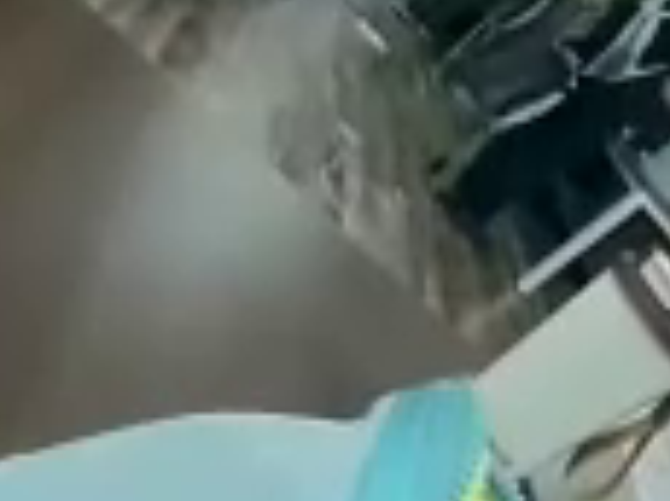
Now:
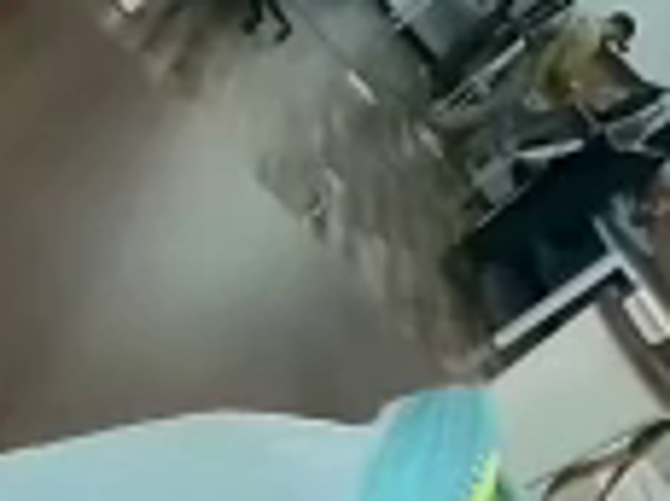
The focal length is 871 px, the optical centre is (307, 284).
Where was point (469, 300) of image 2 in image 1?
[487, 249]
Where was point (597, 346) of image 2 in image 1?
[611, 312]
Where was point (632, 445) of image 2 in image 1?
[656, 411]
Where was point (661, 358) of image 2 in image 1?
out of view
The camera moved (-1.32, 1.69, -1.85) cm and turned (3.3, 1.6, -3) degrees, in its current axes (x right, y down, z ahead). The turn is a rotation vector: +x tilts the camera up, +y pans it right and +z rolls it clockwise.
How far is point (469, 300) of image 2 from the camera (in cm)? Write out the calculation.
Match in image 1: (487, 249)
Lens distortion: small
Corrected for the turn = (487, 249) rotated by (-3.3, -1.6, 3) degrees = (462, 308)
Parallax in y = 308 − 300 = 8 px, too small to triangulate
Estimated depth ≈ 391.8 cm
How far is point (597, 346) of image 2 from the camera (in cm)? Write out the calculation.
Match in image 1: (611, 312)
Lens distortion: too large to triangulate
Estimated depth ≈ 51.3 cm
